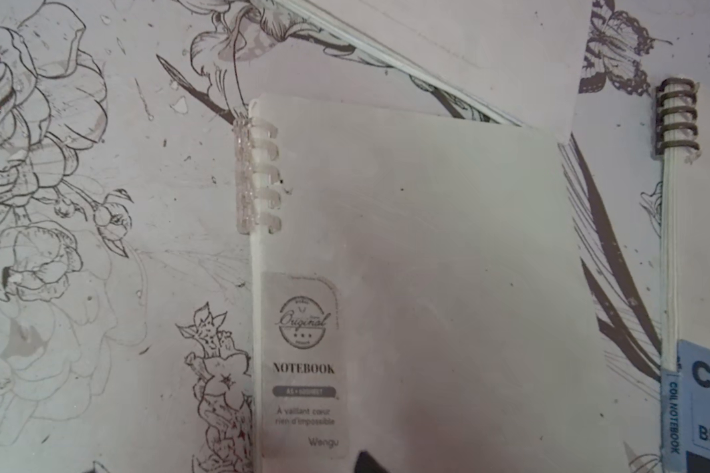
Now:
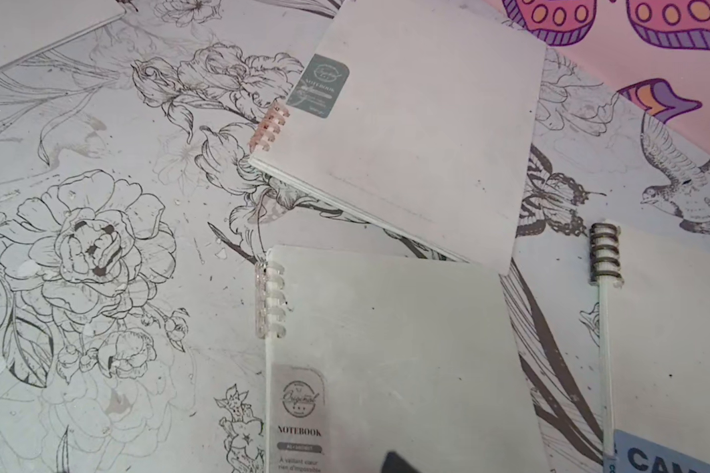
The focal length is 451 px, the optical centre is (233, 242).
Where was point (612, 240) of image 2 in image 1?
[690, 100]
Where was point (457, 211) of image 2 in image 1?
[509, 54]
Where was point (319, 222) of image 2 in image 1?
[323, 62]
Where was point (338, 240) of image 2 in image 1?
[351, 89]
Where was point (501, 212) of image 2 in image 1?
[562, 59]
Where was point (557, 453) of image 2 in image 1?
[615, 373]
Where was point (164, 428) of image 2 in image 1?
[100, 375]
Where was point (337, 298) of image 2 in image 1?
[354, 175]
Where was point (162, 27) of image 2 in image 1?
out of view
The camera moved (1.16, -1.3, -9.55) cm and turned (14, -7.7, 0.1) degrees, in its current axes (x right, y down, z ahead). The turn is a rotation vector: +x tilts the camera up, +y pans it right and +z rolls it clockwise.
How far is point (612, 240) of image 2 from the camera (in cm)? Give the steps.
In image 1: (690, 100)
Lens distortion: small, but non-square pixels can throw off triangulation
Depth ≈ 30.8 cm
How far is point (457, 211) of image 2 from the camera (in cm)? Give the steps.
In image 1: (509, 54)
Lens distortion: small, but non-square pixels can throw off triangulation
Depth ≈ 31.5 cm
